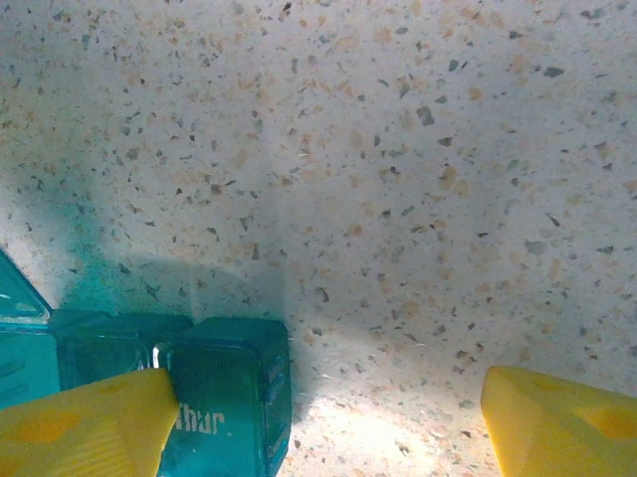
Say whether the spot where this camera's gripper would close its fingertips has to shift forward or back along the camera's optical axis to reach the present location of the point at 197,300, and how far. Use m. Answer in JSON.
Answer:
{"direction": "forward", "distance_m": 0.022}

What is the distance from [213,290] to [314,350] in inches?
1.33

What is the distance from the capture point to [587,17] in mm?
82

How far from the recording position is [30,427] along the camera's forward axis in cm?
6.9

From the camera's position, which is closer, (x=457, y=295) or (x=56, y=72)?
(x=457, y=295)

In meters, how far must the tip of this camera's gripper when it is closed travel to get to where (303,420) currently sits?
0.025

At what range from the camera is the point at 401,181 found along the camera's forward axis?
9.6 cm

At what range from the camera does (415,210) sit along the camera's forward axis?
0.096m

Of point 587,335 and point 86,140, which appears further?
point 86,140

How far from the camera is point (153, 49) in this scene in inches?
4.28

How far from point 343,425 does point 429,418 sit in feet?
0.077

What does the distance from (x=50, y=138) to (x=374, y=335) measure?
0.116 m

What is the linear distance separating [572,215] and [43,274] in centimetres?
15.6

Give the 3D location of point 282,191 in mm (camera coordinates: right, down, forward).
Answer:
(-10, -14, 104)

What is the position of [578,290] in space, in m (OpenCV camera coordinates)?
(0.060, 0.011, 0.089)

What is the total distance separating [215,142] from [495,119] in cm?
7.2

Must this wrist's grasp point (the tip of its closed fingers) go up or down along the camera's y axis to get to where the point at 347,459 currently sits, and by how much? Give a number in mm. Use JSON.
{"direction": "down", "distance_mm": 27}

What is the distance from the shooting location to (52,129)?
12.1 centimetres

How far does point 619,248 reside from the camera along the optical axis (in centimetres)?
8.6

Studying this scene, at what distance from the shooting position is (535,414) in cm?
7.1

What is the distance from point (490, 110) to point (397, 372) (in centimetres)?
6.9

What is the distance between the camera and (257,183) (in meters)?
0.106

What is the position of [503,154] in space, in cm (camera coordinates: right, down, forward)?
(4.2, -2.0, 9.0)

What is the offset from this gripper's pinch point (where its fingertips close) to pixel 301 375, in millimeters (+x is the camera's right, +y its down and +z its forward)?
(-7, 3, 17)

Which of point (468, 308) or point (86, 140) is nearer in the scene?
point (468, 308)
